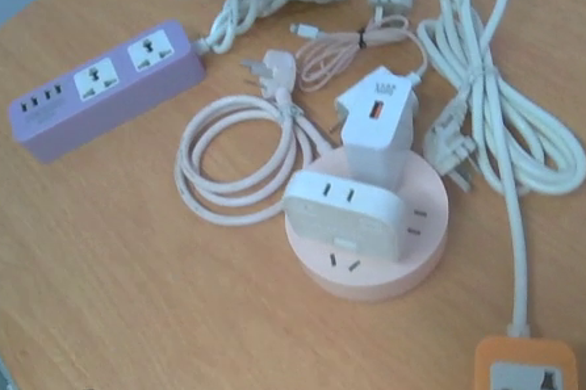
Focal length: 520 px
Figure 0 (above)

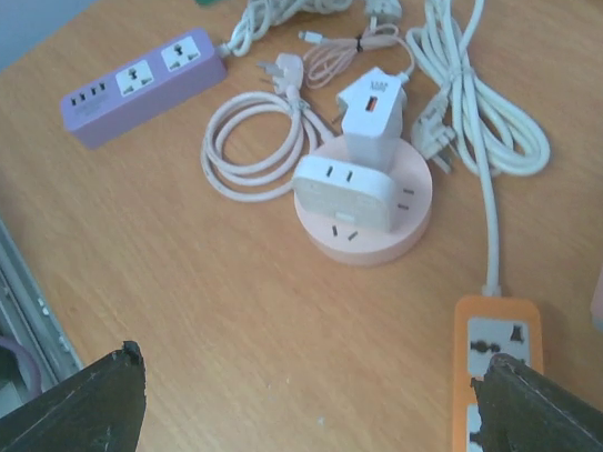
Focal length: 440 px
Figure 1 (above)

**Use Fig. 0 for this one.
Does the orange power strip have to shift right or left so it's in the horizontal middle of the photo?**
Left.

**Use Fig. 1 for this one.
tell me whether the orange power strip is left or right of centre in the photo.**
Right.

